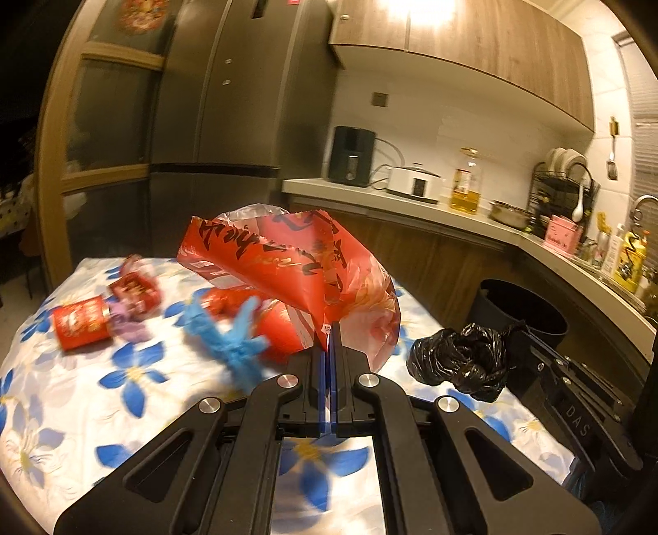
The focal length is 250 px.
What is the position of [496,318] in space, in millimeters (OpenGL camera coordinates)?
(280, -81, -348)

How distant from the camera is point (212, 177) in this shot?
34.77 inches

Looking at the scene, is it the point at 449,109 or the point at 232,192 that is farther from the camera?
the point at 449,109

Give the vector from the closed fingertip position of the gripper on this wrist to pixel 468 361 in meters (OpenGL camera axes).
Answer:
(0.108, -0.035, -0.033)

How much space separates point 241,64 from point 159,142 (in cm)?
53.8

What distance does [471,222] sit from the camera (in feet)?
2.73

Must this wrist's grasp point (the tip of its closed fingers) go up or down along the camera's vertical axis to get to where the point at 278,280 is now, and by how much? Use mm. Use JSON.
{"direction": "up", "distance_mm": 30}

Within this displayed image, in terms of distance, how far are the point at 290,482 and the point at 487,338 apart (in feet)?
0.64

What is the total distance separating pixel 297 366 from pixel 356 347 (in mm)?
59

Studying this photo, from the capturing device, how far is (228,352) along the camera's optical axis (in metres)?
0.25

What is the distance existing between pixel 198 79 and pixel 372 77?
38.39 inches

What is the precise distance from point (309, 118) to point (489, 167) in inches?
41.72

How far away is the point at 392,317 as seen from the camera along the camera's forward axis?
152mm

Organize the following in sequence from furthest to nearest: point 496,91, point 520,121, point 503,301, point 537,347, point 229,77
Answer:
point 520,121 > point 496,91 > point 229,77 > point 503,301 > point 537,347

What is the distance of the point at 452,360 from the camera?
0.17 m

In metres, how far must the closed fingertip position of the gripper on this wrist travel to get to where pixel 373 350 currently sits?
0.04

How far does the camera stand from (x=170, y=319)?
306mm

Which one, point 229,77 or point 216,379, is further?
point 229,77

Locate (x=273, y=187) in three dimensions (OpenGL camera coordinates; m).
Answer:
(-0.197, 0.299, -0.882)

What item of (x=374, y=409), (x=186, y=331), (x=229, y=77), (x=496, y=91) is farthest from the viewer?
(x=496, y=91)

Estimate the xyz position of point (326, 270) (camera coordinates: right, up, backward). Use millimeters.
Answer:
(0, -1, -131)

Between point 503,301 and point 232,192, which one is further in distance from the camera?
point 232,192

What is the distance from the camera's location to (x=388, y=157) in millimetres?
1318

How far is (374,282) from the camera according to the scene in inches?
5.44

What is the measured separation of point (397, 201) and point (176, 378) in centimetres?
86.2

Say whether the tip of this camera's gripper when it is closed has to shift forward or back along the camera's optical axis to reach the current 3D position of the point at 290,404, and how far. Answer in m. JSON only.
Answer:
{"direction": "back", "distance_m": 0.056}

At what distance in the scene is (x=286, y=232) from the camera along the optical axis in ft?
0.46
